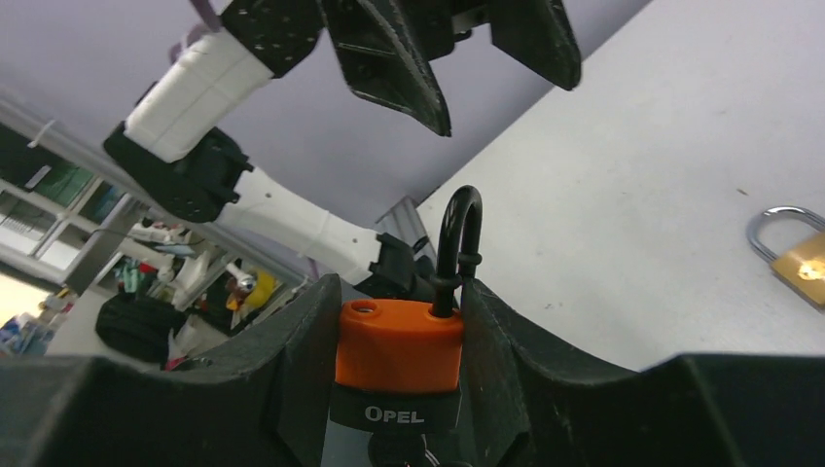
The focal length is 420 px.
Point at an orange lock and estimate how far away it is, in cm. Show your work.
Location: (399, 344)
Edges: (395, 393), (403, 301)
Apparent size = sqrt((403 - 395)**2 + (393 - 301)**2) = 92 px
Real size ~ 3.2 cm
Depth = focal length * real size / apparent size = 420 * 3.2 / 92 = 14.6 cm
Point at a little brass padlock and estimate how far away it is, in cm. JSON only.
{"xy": [798, 267], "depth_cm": 36.2}
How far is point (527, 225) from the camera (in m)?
0.621
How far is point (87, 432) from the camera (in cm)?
3.5
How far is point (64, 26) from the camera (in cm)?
57.4
